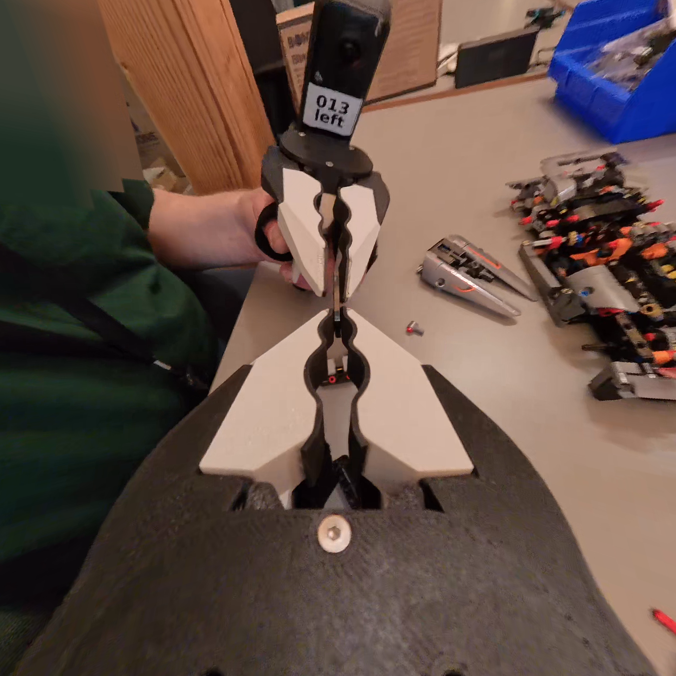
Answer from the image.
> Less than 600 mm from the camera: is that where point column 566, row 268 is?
yes
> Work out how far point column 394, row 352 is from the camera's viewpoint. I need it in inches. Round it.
Somewhere near 4 in.
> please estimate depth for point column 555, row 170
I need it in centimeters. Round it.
Estimated at 28 cm.
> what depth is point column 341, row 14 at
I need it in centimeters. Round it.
16 cm.
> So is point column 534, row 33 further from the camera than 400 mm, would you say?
yes
